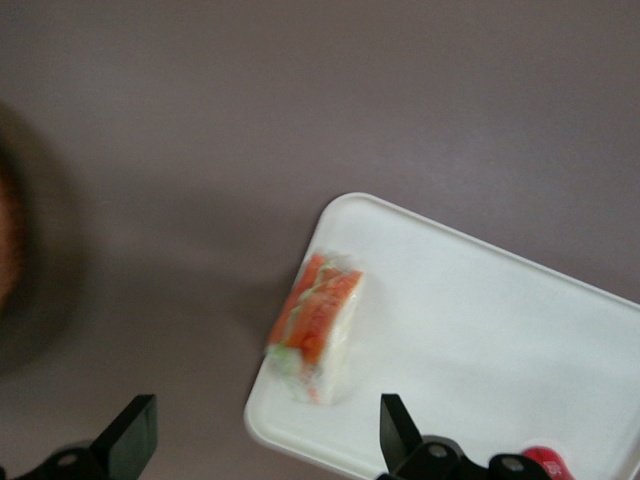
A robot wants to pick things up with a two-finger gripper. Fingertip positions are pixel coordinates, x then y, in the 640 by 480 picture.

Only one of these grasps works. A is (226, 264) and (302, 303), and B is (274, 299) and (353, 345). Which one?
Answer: B

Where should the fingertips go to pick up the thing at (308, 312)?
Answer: [[278, 311], [340, 345]]

